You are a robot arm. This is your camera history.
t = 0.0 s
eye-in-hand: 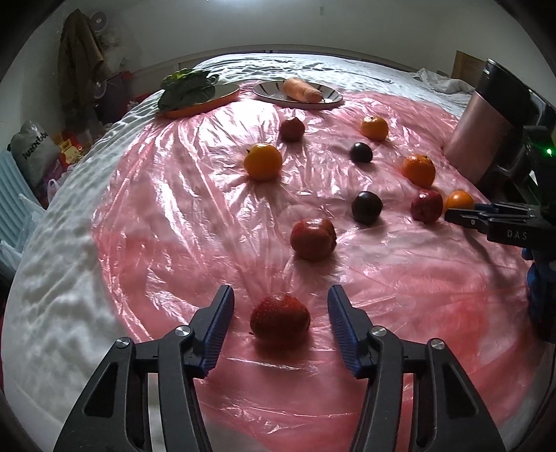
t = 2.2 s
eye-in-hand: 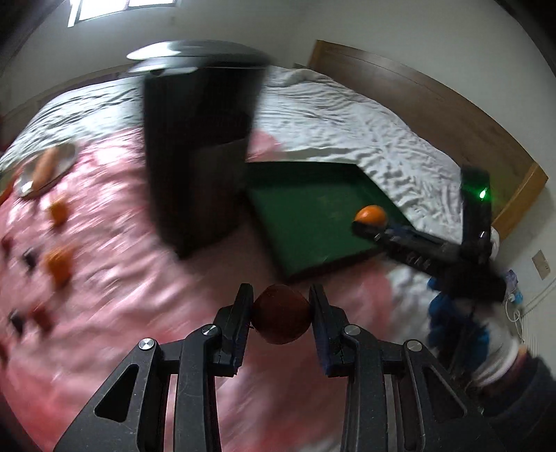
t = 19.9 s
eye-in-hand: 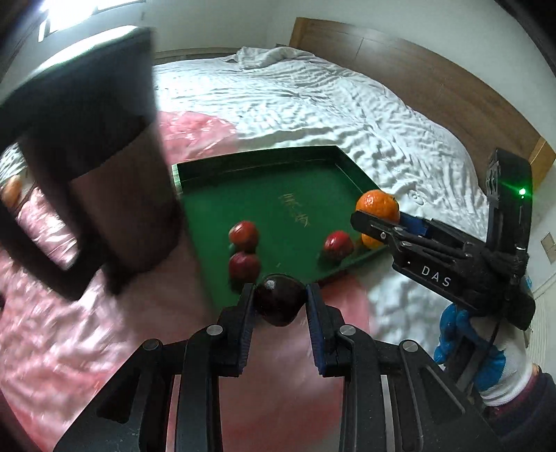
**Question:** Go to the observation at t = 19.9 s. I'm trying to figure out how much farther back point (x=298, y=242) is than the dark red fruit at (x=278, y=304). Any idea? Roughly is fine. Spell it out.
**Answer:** one hundred sixty-one millimetres

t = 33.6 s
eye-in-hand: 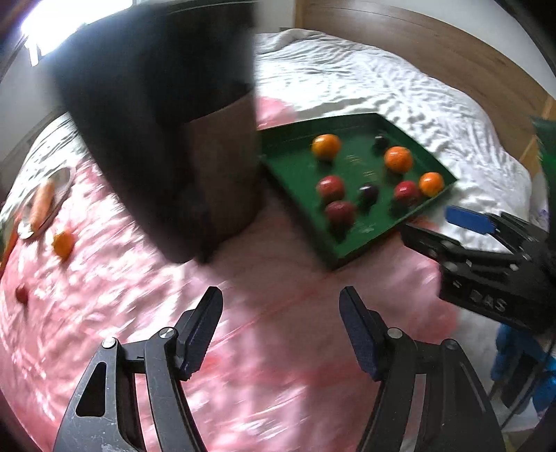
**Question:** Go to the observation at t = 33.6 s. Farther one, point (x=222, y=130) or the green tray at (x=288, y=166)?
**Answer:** the green tray at (x=288, y=166)

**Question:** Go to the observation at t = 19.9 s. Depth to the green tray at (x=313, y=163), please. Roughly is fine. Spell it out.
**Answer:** three hundred eighty millimetres

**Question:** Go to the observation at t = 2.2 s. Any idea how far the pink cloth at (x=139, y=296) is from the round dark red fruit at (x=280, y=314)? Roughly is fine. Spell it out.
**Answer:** one hundred seventy-three millimetres

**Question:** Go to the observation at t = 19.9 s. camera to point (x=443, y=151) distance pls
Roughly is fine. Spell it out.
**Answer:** five hundred eight millimetres

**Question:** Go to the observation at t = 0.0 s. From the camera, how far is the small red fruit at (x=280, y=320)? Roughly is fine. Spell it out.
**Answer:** ninety-nine millimetres

